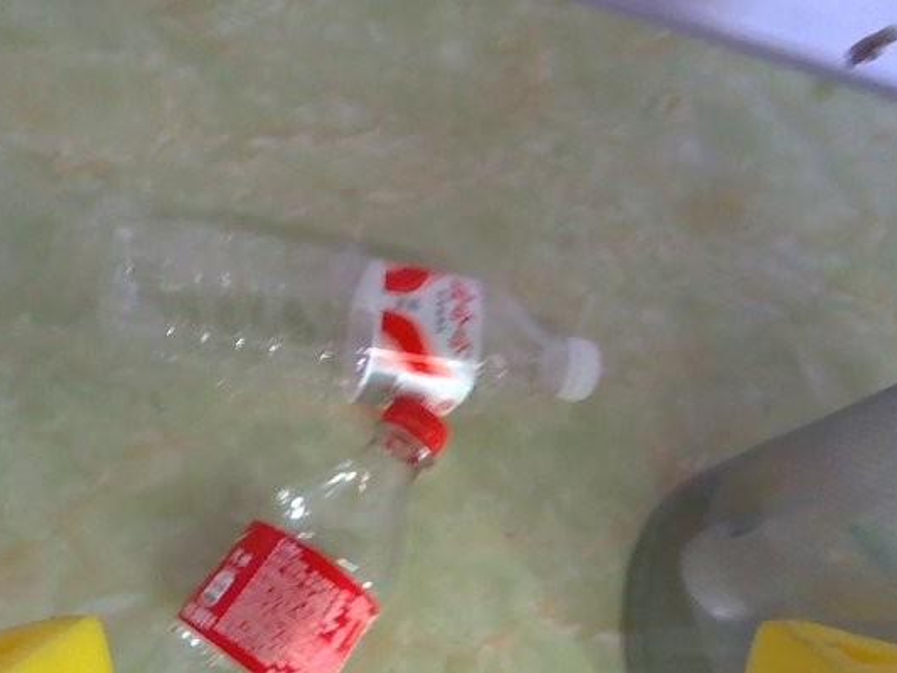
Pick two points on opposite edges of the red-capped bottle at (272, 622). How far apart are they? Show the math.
Real size ≈ 5.9 cm
Endpoints: (209, 574), (337, 672)
Size in pixels = sqrt((337 - 209)^2 + (672 - 574)^2) = 161 px
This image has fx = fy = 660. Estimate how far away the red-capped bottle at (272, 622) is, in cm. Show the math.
Depth = focal length * real size / size in pixels = 660 * 5.9 / 161 = 24.2 cm
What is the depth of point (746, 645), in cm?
26.8
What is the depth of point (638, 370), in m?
0.392
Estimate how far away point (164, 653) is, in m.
0.261
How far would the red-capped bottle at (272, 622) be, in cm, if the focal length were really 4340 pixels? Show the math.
Depth = focal length * real size / size in pixels = 4340 * 5.9 / 161 = 159.0 cm
